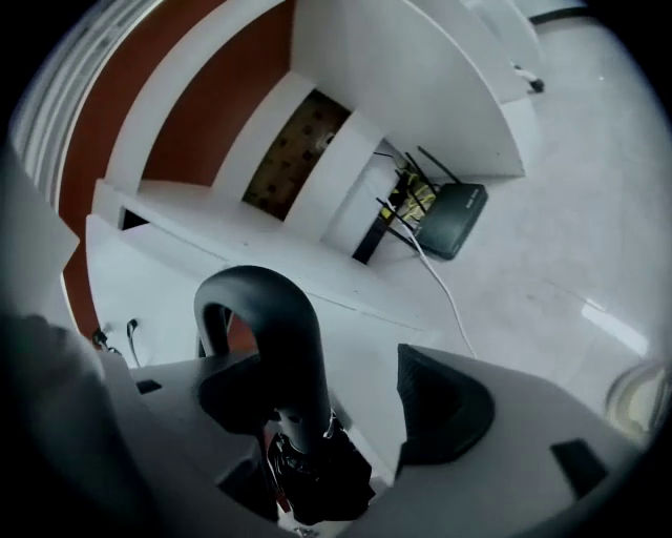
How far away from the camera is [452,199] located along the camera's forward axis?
425 mm

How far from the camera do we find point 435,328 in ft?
1.105

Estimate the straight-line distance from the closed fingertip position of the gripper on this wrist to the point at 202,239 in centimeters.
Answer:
17.6

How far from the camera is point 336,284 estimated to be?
0.856 ft

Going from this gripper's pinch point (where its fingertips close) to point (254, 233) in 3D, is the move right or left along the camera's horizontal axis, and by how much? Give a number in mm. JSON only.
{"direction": "left", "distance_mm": 145}

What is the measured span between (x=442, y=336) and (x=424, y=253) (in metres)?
0.274

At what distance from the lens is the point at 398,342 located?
304 mm

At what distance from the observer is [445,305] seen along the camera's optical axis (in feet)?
1.235

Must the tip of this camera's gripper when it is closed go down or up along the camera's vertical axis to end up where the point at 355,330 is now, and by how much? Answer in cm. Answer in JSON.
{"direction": "down", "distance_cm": 5.2}

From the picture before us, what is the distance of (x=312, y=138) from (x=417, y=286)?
731mm

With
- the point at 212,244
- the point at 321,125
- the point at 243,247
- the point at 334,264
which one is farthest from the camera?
the point at 321,125

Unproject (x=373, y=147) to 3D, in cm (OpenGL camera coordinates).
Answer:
(13.5, 46.1, -51.7)

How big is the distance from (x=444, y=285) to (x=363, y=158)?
0.525m

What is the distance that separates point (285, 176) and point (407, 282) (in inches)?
25.68

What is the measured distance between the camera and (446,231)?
1.356 feet

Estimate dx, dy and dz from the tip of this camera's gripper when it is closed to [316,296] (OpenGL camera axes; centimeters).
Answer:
(-2.2, 1.3, -10.5)

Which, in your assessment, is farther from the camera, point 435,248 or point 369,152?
point 369,152

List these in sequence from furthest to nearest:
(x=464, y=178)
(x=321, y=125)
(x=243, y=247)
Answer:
(x=321, y=125) > (x=464, y=178) > (x=243, y=247)

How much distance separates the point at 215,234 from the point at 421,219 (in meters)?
0.586

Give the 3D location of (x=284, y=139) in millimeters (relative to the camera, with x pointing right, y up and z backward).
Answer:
(-228, 540, -540)

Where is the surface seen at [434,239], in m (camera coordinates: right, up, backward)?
(0.300, 0.088, -0.446)

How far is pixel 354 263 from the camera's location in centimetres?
62.2

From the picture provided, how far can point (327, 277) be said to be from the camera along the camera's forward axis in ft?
0.872

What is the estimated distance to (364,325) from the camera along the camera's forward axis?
254 mm

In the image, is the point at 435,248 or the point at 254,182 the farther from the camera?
the point at 254,182

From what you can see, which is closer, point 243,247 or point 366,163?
point 243,247

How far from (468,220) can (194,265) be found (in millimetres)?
581
